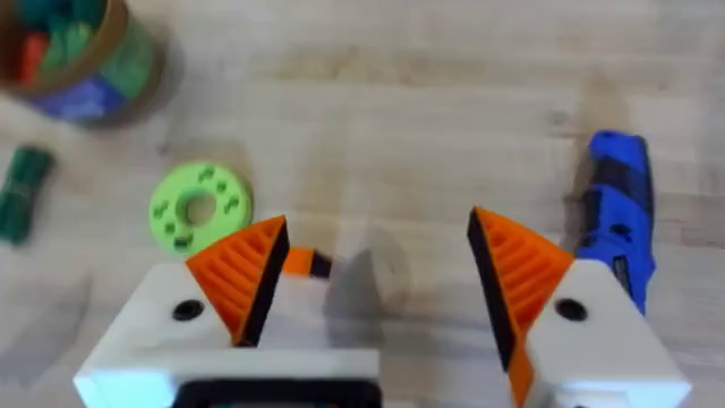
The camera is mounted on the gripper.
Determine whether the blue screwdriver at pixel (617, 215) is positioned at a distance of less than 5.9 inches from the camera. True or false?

false

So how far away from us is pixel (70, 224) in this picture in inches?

approx. 15.4 inches

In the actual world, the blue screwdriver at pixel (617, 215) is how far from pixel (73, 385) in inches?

approx. 18.5 inches

